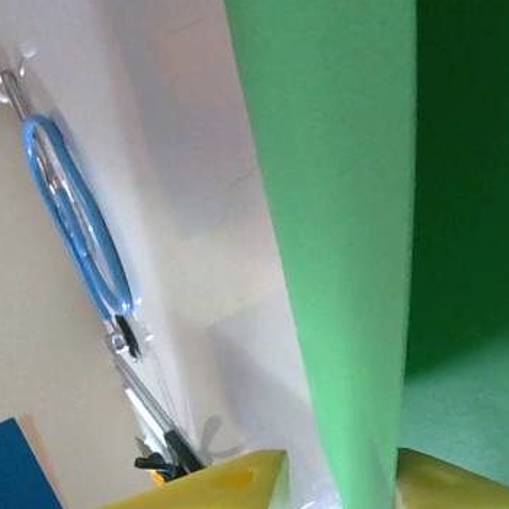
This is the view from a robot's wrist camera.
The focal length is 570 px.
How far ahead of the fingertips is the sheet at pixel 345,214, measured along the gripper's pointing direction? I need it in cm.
3.2 cm
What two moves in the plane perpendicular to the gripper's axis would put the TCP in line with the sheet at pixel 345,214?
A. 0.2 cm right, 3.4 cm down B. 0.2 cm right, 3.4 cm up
B.
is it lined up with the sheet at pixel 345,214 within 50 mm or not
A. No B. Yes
B.
